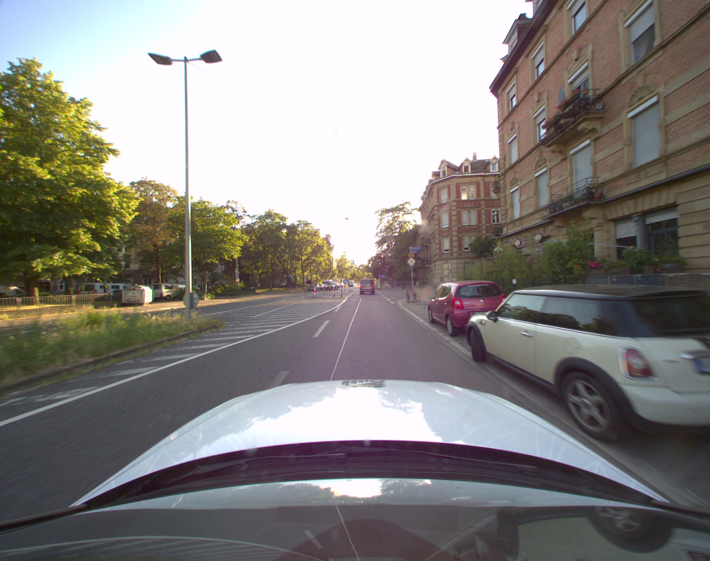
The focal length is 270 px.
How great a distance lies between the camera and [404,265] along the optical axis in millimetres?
50862

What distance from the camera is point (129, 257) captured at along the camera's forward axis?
151ft

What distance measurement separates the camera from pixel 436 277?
4081cm

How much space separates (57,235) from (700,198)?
30.9 m

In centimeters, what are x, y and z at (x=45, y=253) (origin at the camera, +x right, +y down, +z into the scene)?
(-1947, -157, 1645)

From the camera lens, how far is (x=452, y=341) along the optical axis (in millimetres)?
6614

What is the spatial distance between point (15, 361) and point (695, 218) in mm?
16548

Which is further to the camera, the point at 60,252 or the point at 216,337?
the point at 60,252

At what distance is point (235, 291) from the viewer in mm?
41141

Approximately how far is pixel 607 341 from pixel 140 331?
8274mm

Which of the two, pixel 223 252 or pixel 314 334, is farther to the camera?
pixel 223 252

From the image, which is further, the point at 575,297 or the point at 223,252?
the point at 223,252

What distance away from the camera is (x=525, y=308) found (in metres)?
3.95

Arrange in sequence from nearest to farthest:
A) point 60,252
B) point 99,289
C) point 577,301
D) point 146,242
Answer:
point 577,301
point 60,252
point 99,289
point 146,242

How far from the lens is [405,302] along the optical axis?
60.2 feet

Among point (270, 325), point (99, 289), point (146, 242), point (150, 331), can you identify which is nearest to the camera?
point (150, 331)

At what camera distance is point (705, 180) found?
25.9ft

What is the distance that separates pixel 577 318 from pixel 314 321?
8.16m

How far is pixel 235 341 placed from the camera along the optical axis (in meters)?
6.65

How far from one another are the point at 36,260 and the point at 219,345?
18.8 metres

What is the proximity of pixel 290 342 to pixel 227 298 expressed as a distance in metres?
30.1

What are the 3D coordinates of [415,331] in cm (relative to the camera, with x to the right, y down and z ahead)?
(167, 155, 797)

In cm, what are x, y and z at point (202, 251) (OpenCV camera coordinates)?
(-1824, -319, 3084)
